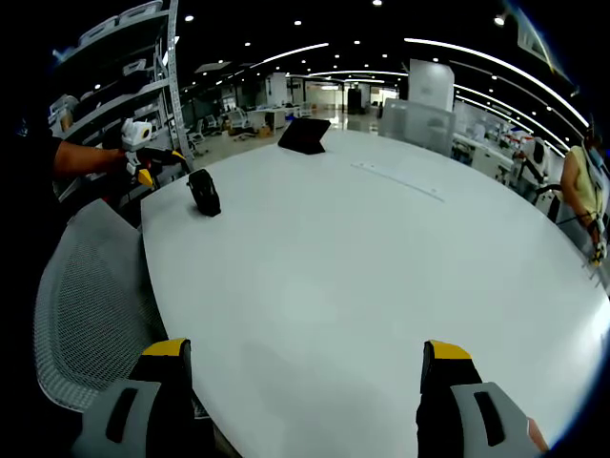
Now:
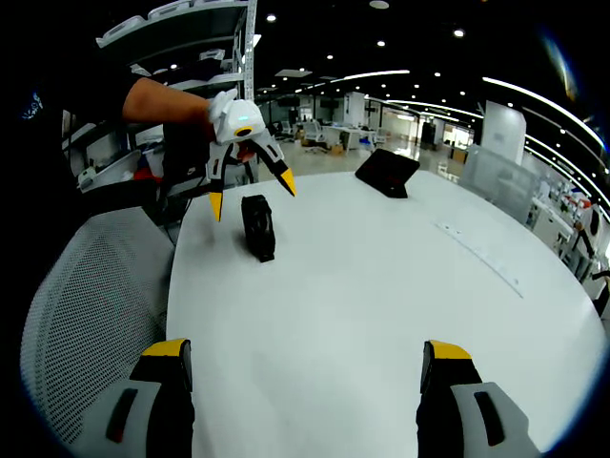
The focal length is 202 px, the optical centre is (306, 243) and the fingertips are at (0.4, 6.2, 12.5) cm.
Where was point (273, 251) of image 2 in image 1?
[219, 206]
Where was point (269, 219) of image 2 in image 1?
[211, 184]
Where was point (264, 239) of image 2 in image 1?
[211, 199]
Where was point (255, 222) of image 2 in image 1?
[202, 187]
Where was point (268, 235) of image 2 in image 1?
[213, 195]
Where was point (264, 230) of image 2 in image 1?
[209, 191]
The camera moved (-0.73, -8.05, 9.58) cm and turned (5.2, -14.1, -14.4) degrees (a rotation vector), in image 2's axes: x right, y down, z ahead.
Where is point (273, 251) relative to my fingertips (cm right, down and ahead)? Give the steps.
Match in image 1: (219, 206)
Lens distortion: too large to triangulate
Depth by eye ~ 32.1 cm
Right of the camera = (x - centre x) * depth / focal length = (273 - 306) * 32.1 / 202 = -5.2 cm
Down from the camera = (y - centre y) * depth / focal length = (251 - 243) * 32.1 / 202 = 1.3 cm
Offset = (right, down, depth) - fingertips = (-5.2, 1.3, 32.1) - (0.4, 6.2, 12.5) = (-5.6, -4.9, 19.6) cm
Between the fingers? no
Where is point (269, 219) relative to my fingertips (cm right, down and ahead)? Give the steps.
Match in image 1: (211, 184)
Lens distortion: too large to triangulate
Depth by eye ~ 31.0 cm
Right of the camera ~ -5.9 cm
Down from the camera ~ -3.7 cm
Offset = (right, down, depth) - fingertips = (-5.9, -3.7, 31.0) - (0.4, 6.2, 12.5) = (-6.3, -9.9, 18.5) cm
Between the fingers? no
